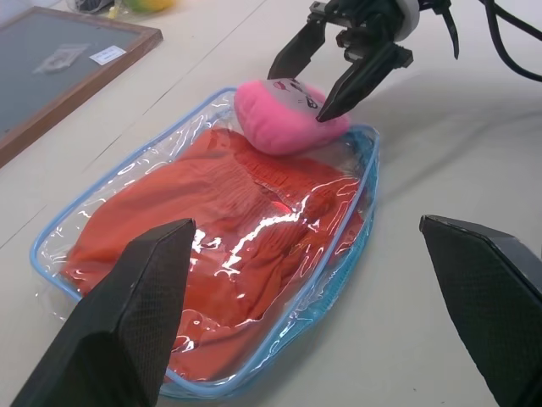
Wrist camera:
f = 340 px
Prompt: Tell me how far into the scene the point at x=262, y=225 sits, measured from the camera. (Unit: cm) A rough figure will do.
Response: Its depth is about 24 cm.

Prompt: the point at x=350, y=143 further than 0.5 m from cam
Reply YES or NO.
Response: NO

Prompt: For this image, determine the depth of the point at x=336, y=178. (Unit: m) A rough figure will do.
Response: 0.26 m or so.

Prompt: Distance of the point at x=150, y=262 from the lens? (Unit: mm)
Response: Its depth is about 69 mm.

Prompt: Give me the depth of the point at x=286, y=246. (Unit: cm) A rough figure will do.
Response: Close to 23 cm.

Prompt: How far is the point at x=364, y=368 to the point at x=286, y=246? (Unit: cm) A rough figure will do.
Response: I get 9 cm.

